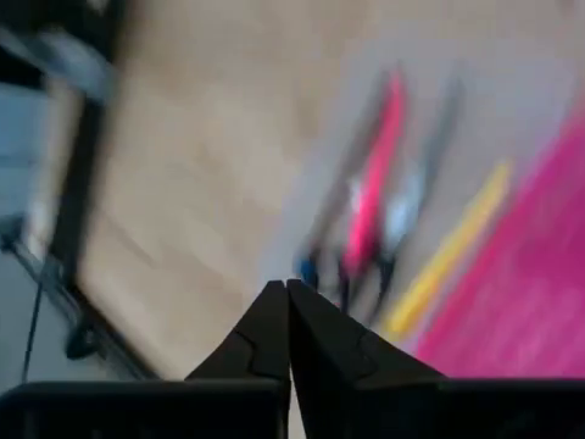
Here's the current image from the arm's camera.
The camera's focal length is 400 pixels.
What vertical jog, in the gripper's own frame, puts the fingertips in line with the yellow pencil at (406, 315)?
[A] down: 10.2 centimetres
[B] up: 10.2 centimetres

A

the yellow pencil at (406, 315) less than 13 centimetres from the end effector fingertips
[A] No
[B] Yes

A

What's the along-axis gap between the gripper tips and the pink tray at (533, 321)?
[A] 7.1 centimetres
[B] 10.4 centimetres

B

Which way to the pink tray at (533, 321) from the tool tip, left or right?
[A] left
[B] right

B

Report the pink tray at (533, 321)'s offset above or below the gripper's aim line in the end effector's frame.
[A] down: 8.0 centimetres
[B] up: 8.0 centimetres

A

